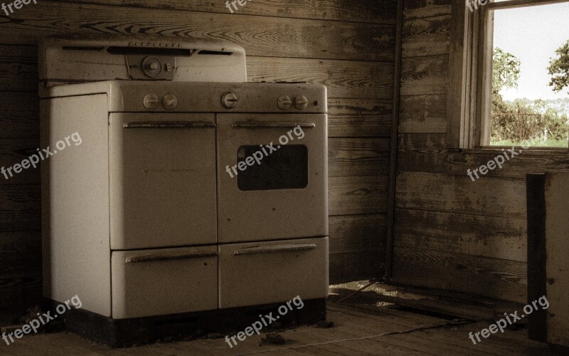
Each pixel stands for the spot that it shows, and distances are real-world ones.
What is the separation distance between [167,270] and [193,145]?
44cm

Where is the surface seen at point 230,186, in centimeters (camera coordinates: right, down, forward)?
(-19, 3, 277)

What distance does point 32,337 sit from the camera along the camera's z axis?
277 cm

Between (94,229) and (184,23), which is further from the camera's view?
(184,23)

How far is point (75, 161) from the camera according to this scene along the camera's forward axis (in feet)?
9.14

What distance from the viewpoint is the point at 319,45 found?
3.70m

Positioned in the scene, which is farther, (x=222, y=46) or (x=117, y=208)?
(x=222, y=46)

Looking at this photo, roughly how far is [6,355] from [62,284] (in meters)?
0.40

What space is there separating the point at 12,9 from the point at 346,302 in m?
1.83

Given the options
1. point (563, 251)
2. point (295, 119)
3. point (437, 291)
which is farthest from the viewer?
point (437, 291)

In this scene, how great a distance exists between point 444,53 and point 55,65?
1757 millimetres

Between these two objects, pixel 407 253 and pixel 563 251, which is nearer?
pixel 563 251

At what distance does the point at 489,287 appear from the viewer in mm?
3512

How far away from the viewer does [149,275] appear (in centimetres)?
266

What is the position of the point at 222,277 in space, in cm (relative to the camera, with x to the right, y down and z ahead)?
(-22, 35, 278)

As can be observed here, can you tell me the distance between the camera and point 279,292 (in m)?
2.90

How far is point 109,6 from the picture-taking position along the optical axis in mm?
3182

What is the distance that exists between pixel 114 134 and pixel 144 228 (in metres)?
0.33

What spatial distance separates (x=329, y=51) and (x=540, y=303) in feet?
5.57

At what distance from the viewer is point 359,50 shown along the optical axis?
380 centimetres

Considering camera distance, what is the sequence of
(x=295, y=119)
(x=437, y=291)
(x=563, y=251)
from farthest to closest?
(x=437, y=291) → (x=295, y=119) → (x=563, y=251)

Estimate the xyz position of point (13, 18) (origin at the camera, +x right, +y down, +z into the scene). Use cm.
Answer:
(-104, -61, 299)

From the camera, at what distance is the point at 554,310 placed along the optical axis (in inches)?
97.2
